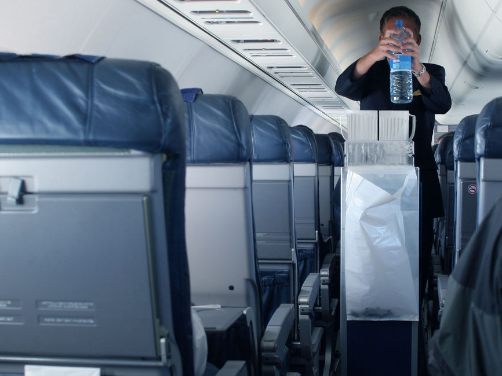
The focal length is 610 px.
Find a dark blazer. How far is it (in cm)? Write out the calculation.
Pixel: (418, 108)
Edge pixels: (375, 62), (442, 214)
Size in the image = sqrt((442 - 375)**2 + (214 - 62)**2) = 166 px
Actual size ~ 59.7 cm
Depth = focal length * actual size / size in the image = 610 * 59.7 / 166 = 219.4 cm
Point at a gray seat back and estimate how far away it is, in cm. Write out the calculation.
Pixel: (219, 202)
Edge pixels: (215, 94), (225, 305)
Size in the image = sqrt((225 - 215)**2 + (305 - 94)**2) = 211 px
Actual size ~ 56.0 cm
Depth = focal length * actual size / size in the image = 610 * 56.0 / 211 = 161.9 cm
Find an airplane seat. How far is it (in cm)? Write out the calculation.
Pixel: (273, 212)
Edge pixels: (268, 115), (268, 319)
Size in the image = 319 - 115 = 204 px
Actual size ~ 73.7 cm
Depth = focal length * actual size / size in the image = 610 * 73.7 / 204 = 220.4 cm
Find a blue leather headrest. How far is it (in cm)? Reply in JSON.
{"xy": [44, 102], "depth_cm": 108.6}
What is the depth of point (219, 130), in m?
1.55
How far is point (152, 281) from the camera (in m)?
1.10
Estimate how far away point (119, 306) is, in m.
1.11
